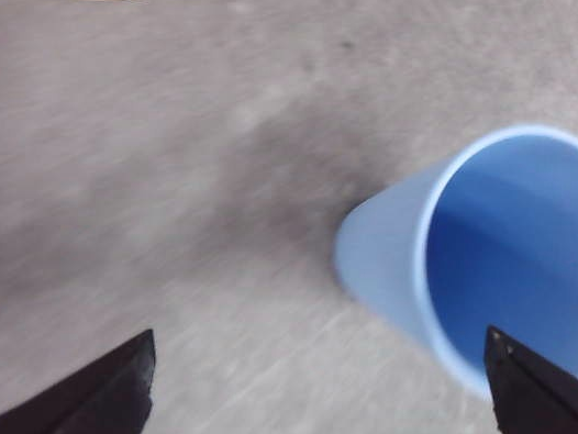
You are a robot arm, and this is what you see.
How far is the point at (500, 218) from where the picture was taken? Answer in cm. 19.9
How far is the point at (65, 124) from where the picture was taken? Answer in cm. 22.2
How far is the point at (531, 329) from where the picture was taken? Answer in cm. 17.1
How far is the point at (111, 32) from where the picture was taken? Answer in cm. 22.9
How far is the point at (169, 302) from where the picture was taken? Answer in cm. 22.9
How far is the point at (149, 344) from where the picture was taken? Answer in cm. 12.1
